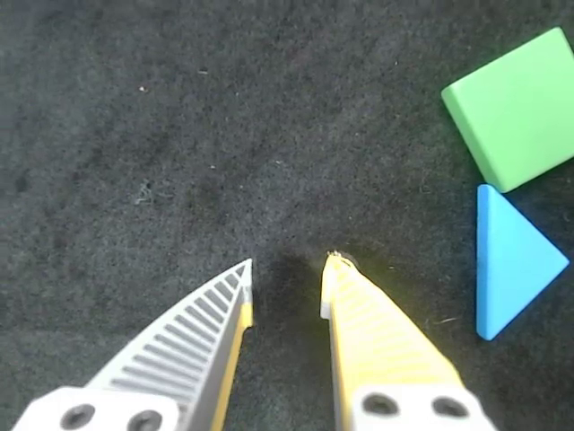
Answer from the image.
<question>Straight-line distance, point (x=313, y=261) to point (x=46, y=228)?
A) 3.5 in
B) 2.0 in</question>
<answer>A)</answer>
<question>How far into the scene is point (x=231, y=193), counting from the camera?
A) 7.8 in
B) 3.4 in
C) 5.1 in</question>
<answer>C)</answer>
<question>Give the depth of point (x=248, y=263) relative to the camera.
A) 2.8 in
B) 5.0 in</question>
<answer>B)</answer>
<question>Guess how far point (x=313, y=261) is from the lens.
A) 5.2 in
B) 2.9 in
C) 0.9 in
D) 1.6 in</question>
<answer>A)</answer>
<question>What's the depth of point (x=378, y=245) in this frame?
A) 5.1 in
B) 10.6 in</question>
<answer>A)</answer>
<question>What's the depth to point (x=383, y=154)?
A) 5.0 in
B) 9.1 in</question>
<answer>A)</answer>
